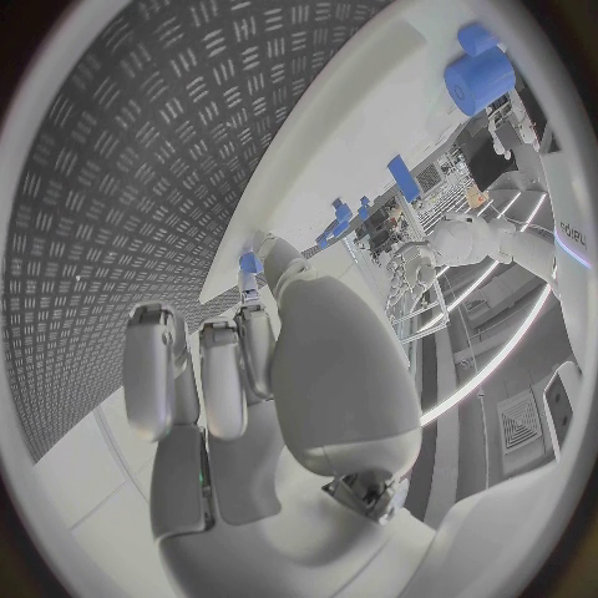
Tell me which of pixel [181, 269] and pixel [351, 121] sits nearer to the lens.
pixel [351, 121]
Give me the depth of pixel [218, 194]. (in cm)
roughly 7.3 centimeters
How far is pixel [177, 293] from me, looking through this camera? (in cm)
roughly 11.9 centimeters
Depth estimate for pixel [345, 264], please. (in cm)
roughly 139.1 centimeters
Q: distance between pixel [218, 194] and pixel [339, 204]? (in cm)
roughly 9.6 centimeters
